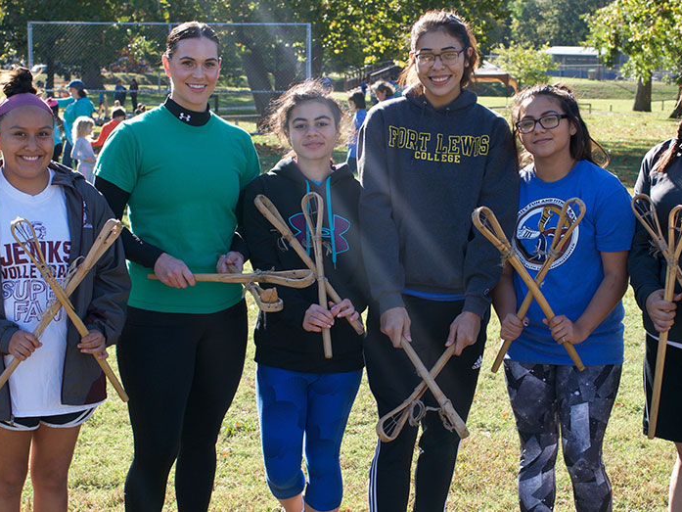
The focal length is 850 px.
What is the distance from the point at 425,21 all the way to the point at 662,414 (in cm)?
174

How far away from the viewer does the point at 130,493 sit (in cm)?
323

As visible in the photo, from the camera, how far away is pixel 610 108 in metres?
37.5

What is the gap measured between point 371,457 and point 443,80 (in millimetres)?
2282

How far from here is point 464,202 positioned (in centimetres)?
307

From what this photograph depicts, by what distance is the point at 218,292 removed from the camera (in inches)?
127

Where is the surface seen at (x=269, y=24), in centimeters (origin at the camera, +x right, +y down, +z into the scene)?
(-137, -443, 1631)

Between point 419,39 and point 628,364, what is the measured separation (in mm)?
3702

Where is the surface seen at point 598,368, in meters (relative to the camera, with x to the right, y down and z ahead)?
(0.95, 0.41, 3.10)

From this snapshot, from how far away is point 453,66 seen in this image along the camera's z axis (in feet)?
10.0

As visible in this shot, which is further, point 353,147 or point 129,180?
point 353,147

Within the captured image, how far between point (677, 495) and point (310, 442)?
57.5 inches

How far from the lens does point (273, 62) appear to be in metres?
21.3

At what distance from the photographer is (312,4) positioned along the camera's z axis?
2222 centimetres

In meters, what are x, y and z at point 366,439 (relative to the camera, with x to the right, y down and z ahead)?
(0.14, 1.03, 4.77)

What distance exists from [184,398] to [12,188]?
97 centimetres

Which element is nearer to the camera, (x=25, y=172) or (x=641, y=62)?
(x=25, y=172)

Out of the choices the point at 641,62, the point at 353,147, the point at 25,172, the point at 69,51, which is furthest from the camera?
the point at 641,62

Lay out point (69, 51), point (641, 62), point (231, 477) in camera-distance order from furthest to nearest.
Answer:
point (641, 62) > point (69, 51) > point (231, 477)

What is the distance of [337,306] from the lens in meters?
3.09

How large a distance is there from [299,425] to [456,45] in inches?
60.5

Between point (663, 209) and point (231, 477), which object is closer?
point (663, 209)

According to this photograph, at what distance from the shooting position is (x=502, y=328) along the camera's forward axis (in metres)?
3.16
